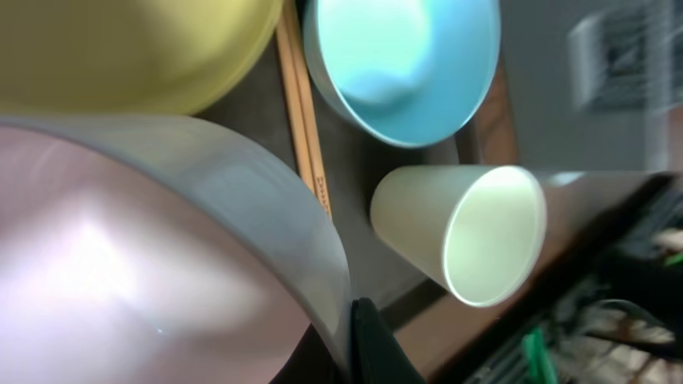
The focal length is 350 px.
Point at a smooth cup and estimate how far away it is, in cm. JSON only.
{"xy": [465, 223], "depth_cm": 22.0}
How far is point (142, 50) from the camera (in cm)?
16.2
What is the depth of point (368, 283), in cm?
25.2
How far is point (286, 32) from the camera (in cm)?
19.2
